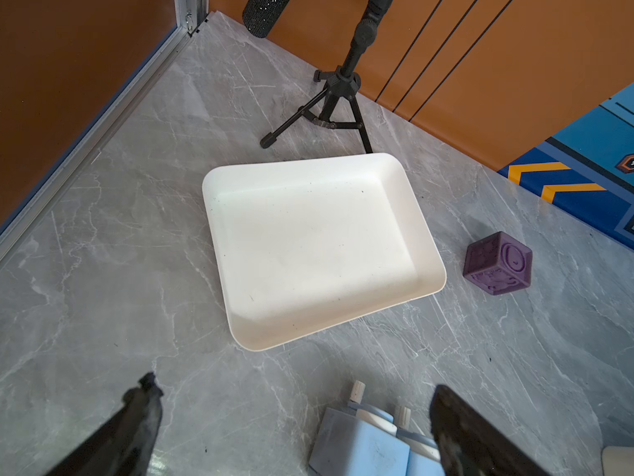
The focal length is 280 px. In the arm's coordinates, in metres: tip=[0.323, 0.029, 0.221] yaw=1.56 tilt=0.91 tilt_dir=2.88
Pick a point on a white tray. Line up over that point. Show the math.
White tray: at (325, 248)
Where the gripper would land: (237, 381)
Offset right in the picture ~ 0.097 m
Offset up in the picture ~ 0.144 m
Picture right, in the arm's axes = (cos(yaw), sin(yaw)) = (cos(1.56), sin(1.56)) = (0.011, 1.000)
Picture up, in the arm's axes = (-sin(yaw), cos(yaw)) = (-1.000, 0.011)
Move = offset right * picture right + offset up * picture up = 0.097 * (0.011, 1.000) + 0.144 * (-1.000, 0.011) = (-0.143, 0.099) m
Target = tip + move = (0.323, 0.029) + (-0.143, 0.099) = (0.180, 0.128) m
Length of the move = sqrt((-0.143)**2 + 0.099**2) = 0.174 m
Lined up before the move (within 0.02 m)? 0.174 >= 0.02, so no
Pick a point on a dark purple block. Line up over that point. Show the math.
Dark purple block: at (498, 260)
Where the gripper would land: (237, 381)
Offset right in the picture ~ 0.323 m
Offset up in the picture ~ 0.133 m
Picture right, in the arm's axes = (cos(yaw), sin(yaw)) = (cos(1.56), sin(1.56)) = (0.011, 1.000)
Picture up, in the arm's axes = (-sin(yaw), cos(yaw)) = (-1.000, 0.011)
Move = offset right * picture right + offset up * picture up = 0.323 * (0.011, 1.000) + 0.133 * (-1.000, 0.011) = (-0.129, 0.324) m
Target = tip + move = (0.323, 0.029) + (-0.129, 0.324) = (0.194, 0.353) m
Length of the move = sqrt((-0.129)**2 + 0.324**2) = 0.349 m
Lined up before the move (within 0.02 m)? 0.349 >= 0.02, so no
